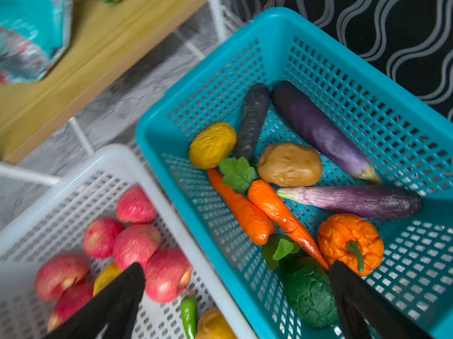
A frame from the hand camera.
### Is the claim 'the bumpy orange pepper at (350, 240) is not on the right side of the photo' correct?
No.

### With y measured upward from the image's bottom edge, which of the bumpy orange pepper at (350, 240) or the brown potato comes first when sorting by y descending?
The brown potato.

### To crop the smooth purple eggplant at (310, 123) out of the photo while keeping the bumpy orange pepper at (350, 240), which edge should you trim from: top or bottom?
Top.

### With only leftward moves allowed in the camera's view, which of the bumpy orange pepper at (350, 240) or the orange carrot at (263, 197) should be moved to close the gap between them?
The bumpy orange pepper.

